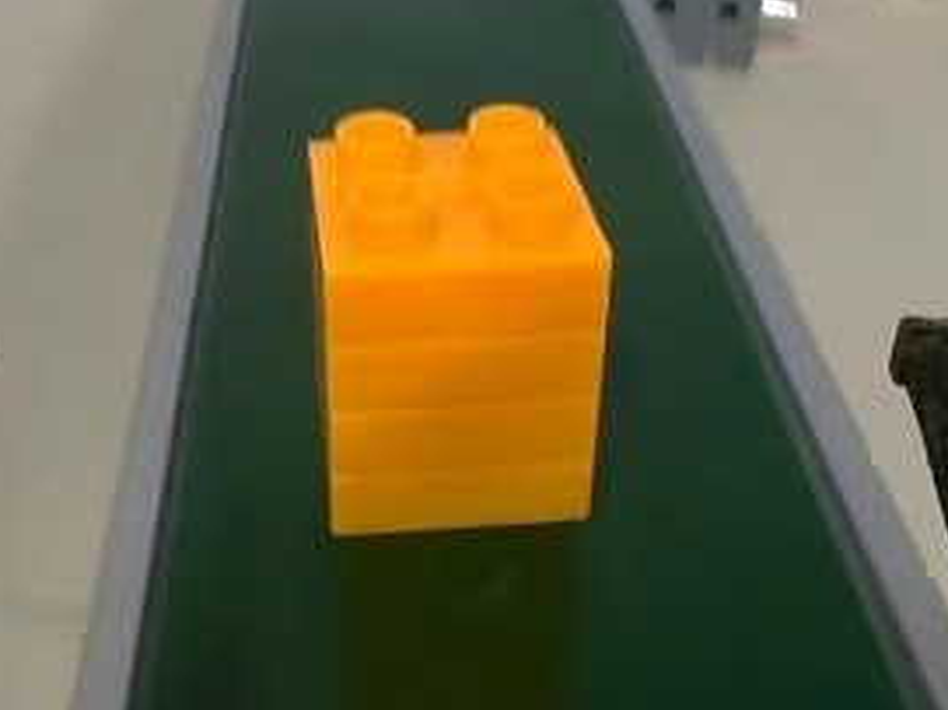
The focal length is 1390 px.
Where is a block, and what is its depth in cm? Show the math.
Location: (526, 494)
Edge pixels: (329, 507), (587, 491)
Size in the image = sqrt((587 - 329)^2 + (507 - 491)^2) = 258 px
Actual size: about 2.6 cm
Distance from the camera = focal length * actual size / size in the image = 1390 * 2.6 / 258 = 14.0 cm
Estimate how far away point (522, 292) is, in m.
0.127
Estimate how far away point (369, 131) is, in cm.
13.6
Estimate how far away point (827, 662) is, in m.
0.128
